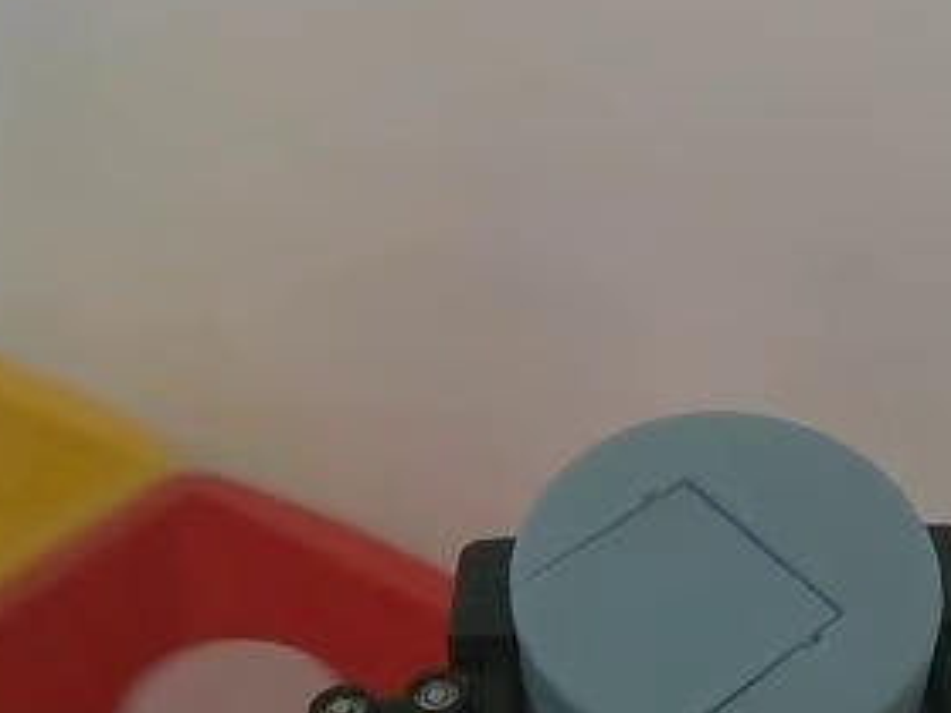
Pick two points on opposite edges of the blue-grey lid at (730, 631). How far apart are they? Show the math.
True span ≈ 4.7 cm
Edge pixels: (517, 631), (935, 631)
Span in the image = 935 − 517 = 418 px
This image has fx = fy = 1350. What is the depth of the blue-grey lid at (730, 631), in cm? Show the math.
Depth = focal length × true span / span in the image = 1350 × 4.7 / 418 = 15.2 cm
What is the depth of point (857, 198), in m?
0.373
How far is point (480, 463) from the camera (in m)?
0.470
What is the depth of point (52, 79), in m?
0.504
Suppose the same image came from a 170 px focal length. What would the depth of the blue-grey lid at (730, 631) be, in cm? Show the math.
Depth = focal length × true span / span in the image = 170 × 4.7 / 418 = 1.9 cm
